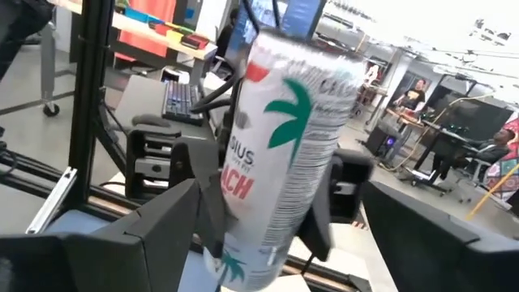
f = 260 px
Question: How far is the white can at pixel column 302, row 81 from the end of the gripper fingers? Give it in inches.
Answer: That's about 1.8 inches.

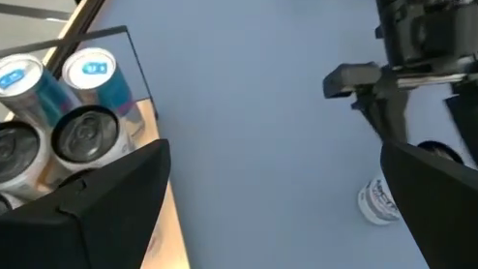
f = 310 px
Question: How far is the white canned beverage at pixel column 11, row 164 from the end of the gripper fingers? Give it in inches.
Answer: That's about 9.1 inches.

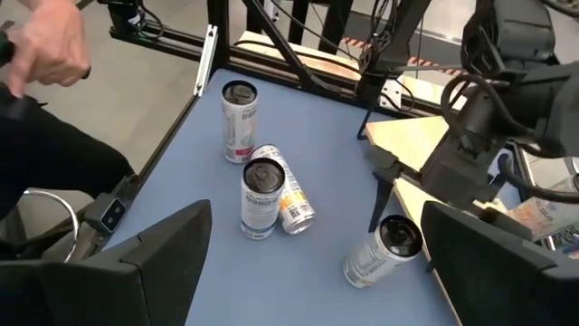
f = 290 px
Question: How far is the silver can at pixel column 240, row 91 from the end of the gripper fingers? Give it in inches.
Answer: That's about 14.7 inches.

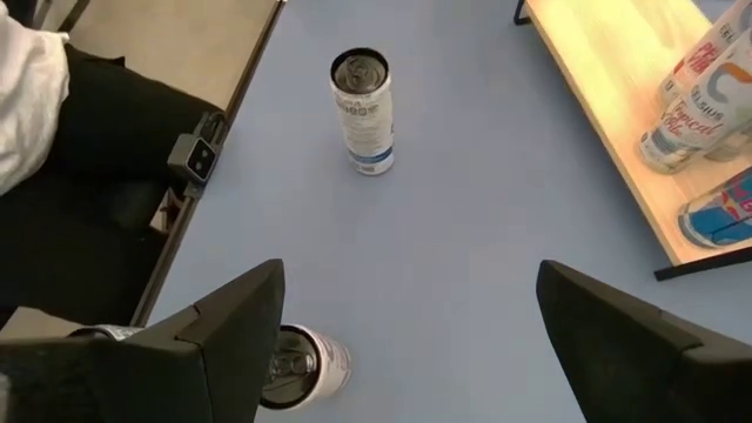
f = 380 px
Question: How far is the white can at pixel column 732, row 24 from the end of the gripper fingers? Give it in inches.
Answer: That's about 14.5 inches.

